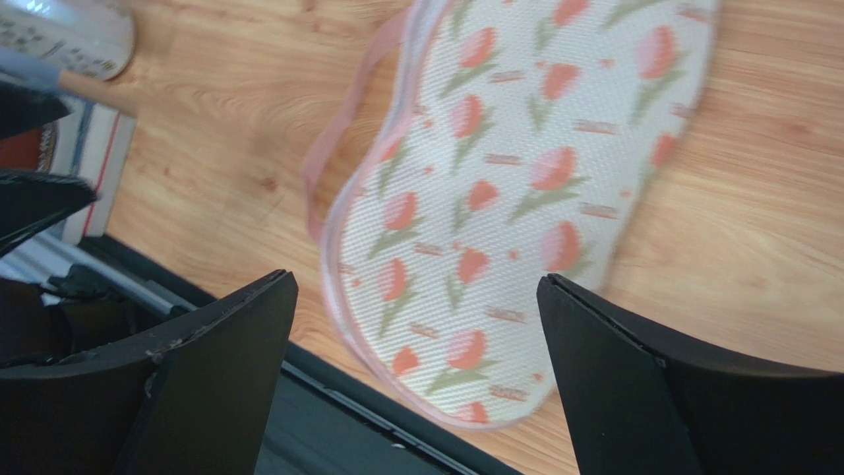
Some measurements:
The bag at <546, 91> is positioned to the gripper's right.
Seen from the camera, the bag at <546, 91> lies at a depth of 25.3 cm.
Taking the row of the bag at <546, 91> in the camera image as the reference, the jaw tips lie below it.
